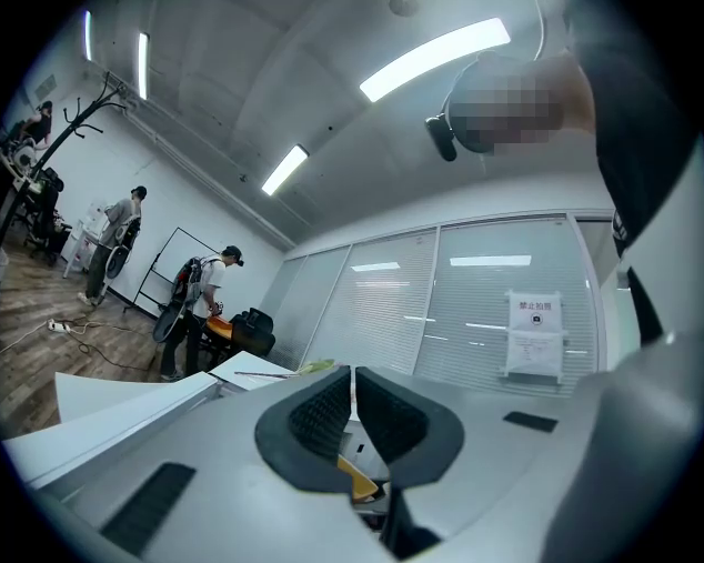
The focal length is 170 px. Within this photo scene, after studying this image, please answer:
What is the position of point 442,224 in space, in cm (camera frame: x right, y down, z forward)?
(85.1, -53.5, 142.2)

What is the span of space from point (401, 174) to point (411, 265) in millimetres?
1779

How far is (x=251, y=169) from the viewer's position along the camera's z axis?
3.18 metres

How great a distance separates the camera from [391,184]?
95.57 inches

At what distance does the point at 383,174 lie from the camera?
2.44 meters

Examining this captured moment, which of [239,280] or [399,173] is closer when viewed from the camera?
[399,173]

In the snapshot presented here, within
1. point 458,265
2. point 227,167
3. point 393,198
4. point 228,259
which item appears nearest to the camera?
point 458,265

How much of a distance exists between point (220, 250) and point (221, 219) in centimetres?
70.5

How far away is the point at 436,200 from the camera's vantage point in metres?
1.64

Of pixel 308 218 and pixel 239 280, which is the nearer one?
pixel 239 280

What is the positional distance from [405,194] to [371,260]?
108.1 cm

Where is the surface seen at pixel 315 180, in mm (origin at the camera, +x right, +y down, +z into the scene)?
(-719, -2018, 3008)

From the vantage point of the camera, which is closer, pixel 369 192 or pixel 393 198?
pixel 393 198

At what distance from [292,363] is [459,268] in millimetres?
2030

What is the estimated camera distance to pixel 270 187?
2.42 m

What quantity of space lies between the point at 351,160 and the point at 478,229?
226.3 cm

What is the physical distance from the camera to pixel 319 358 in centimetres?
164.0

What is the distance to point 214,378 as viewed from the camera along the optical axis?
24.3cm

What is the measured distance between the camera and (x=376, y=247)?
189.3 cm

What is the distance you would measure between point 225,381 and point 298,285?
2.54m

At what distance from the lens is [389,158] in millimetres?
2165

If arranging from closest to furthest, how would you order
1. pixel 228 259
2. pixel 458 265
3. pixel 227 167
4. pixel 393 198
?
pixel 458 265
pixel 228 259
pixel 393 198
pixel 227 167

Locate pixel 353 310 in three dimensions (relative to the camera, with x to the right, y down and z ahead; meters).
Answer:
(0.017, 0.290, 1.660)
